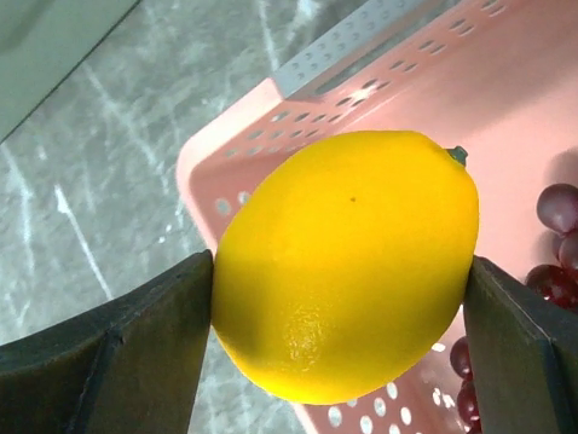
> How far off is the lemon at pixel (344, 258) from the dark reddish fruit at pixel (547, 281)?
Options: 135 mm | 455 mm | 248 mm | 73 mm
135 mm
> is the lemon thinner than 150 mm across
Options: Yes | No
Yes
> What is the distance between the camera and the dark reddish fruit at pixel (547, 281)?
Options: 132 mm | 225 mm | 78 mm
225 mm
> Find the distance between the lemon and the camera.
Options: 247 mm | 121 mm
121 mm
